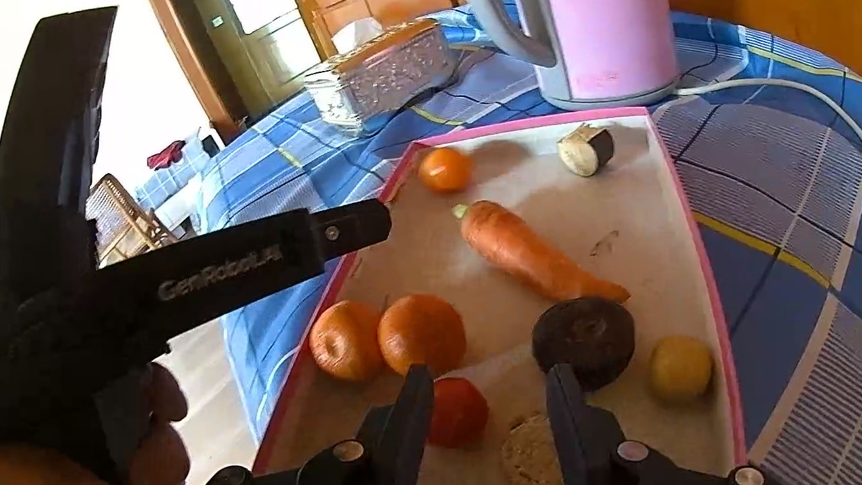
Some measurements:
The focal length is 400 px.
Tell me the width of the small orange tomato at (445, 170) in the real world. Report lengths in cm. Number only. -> 4
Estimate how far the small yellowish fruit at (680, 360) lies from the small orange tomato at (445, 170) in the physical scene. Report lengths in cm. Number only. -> 20
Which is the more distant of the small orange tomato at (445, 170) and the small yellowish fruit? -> small orange tomato
